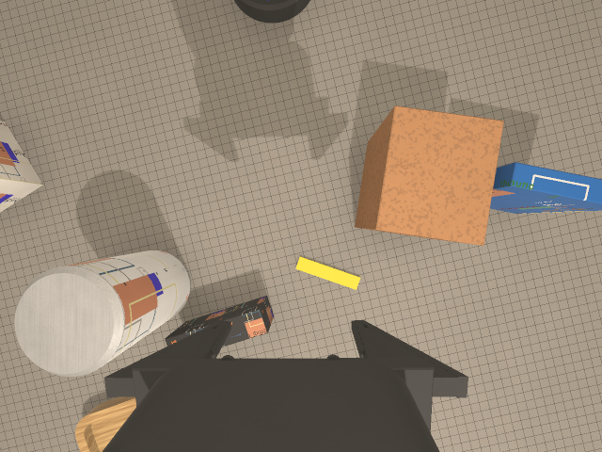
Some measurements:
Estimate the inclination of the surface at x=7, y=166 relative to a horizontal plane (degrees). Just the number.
90
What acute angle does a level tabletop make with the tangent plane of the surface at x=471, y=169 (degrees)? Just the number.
0
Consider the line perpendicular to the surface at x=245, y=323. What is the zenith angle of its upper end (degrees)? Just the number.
0
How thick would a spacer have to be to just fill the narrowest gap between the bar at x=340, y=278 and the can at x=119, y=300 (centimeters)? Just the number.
11.0
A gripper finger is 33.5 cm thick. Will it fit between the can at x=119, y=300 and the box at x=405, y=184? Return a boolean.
False
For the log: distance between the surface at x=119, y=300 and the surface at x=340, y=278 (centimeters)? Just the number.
18.8
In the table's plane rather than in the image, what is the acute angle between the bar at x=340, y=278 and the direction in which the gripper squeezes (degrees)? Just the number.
20
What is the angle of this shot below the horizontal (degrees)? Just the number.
88
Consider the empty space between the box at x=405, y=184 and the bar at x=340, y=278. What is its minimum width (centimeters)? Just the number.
4.6
